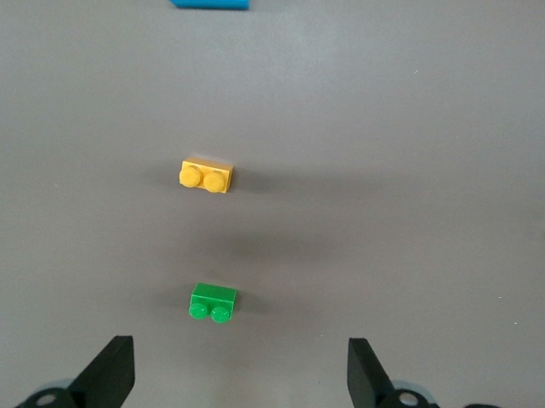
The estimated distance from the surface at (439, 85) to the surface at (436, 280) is 28.3 cm.
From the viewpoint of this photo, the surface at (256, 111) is 48.7 cm away.
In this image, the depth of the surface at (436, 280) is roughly 55.1 cm.
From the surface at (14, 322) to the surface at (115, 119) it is 39.2 cm.
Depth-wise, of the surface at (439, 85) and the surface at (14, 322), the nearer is the surface at (439, 85).
